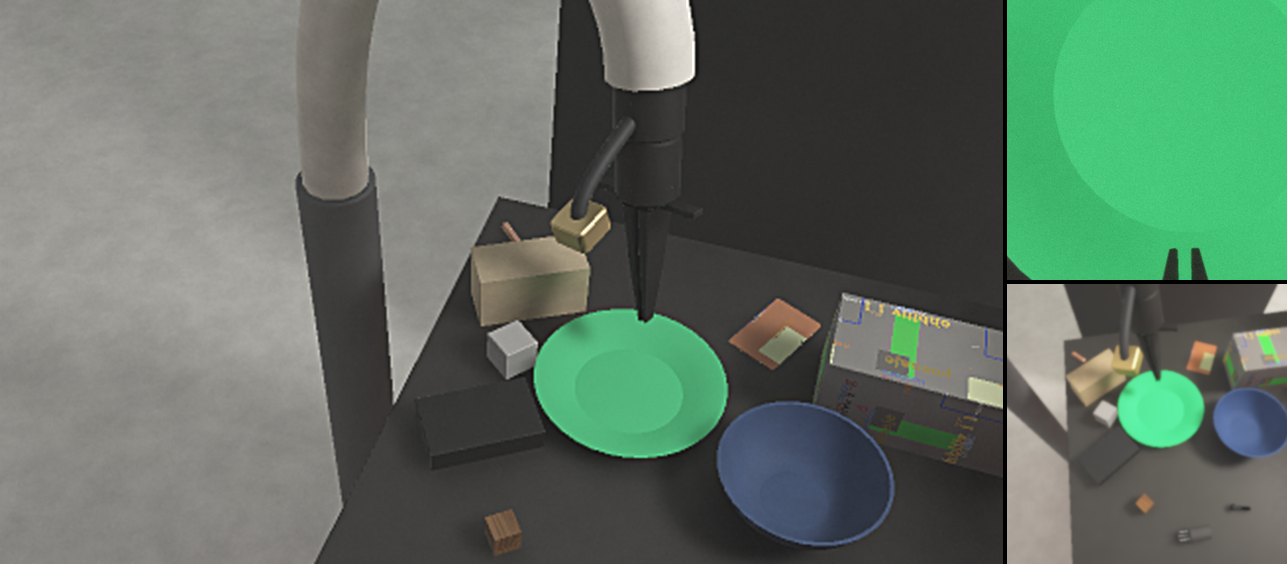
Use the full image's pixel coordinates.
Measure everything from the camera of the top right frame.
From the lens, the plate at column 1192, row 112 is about 200 millimeters away.
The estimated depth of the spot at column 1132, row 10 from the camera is 197 millimeters.
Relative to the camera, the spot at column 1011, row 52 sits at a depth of 206 millimeters.
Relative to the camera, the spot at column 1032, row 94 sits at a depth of 212 millimeters.
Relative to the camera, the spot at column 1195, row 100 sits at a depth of 198 millimeters.
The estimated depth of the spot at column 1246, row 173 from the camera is 199 millimeters.
